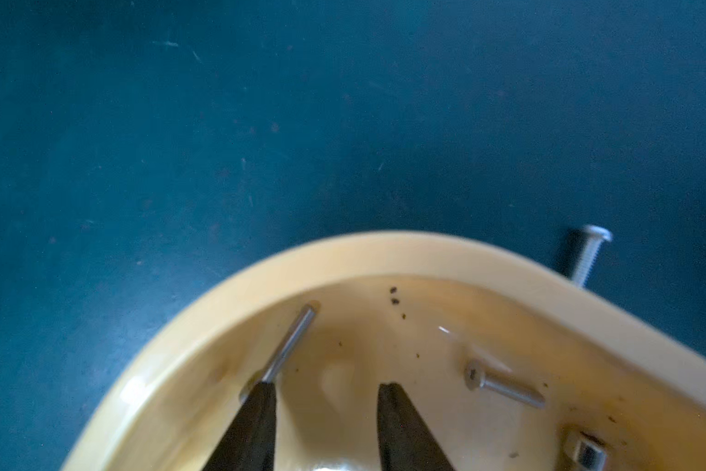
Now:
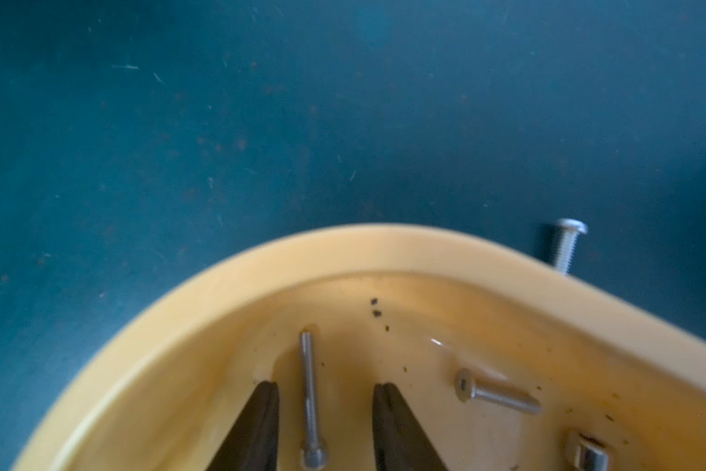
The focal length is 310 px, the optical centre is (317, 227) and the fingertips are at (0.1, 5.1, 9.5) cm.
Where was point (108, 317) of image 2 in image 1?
[144, 283]
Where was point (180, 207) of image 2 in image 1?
[214, 186]
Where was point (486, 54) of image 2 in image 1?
[526, 50]
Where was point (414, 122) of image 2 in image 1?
[446, 116]
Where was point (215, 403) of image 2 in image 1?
[239, 367]
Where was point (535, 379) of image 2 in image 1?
[543, 377]
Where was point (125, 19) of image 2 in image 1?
out of view
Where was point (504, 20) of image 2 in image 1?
[549, 14]
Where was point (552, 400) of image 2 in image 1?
[557, 398]
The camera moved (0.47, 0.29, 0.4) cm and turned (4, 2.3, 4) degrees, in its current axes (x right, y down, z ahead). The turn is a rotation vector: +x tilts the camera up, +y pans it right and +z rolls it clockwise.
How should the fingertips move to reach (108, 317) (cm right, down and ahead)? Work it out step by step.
Match in image 1: (144, 283)
Lens distortion: small
Without the rotation = (144, 283) rotated by (-4, -2.3, -4) degrees = (130, 320)
Shift in x = 130 - 108 = 22 px
Pixels from centre = 130 - 317 = -187 px
Depth = (focal length · move right - pixels from centre · move ahead) / shift = (310 · 0.47 - (-187) · 0.4) / 22 = (145.7 - (-74.8)) / 22 = 220.5 / 22 = 10.0 cm
Right of the camera ≈ -6.8 cm
Down from the camera ≈ 2.7 cm
Offset = (right, down, depth) - fingertips = (-6.8, 2.7, 10.0) - (0.1, 5.1, 9.5) = (-6.9, -2.4, 0.5) cm
Between the fingers? no
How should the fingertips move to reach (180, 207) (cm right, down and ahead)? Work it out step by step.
Match in image 1: (214, 186)
Lens distortion: small
Without the rotation = (214, 186) rotated by (-4, -2.3, -4) degrees = (199, 215)
Shift in x = 199 - 180 = 19 px
Pixels from centre = 199 - 317 = -118 px
Depth = (focal length · move right - pixels from centre · move ahead) / shift = (310 · 0.47 - (-118) · 0.4) / 19 = (145.7 - (-47.2)) / 19 = 192.9 / 19 = 10.2 cm
Right of the camera = (x - centre x) · depth / focal length = (180 - 317) · 10.2 / 310 = -4.5 cm
Down from the camera = (y - centre y) · depth / focal length = (207 - 227) · 10.2 / 310 = -0.7 cm
Offset = (right, down, depth) - fingertips = (-4.5, -0.7, 10.2) - (0.1, 5.1, 9.5) = (-4.6, -5.8, 0.7) cm
Between the fingers? no
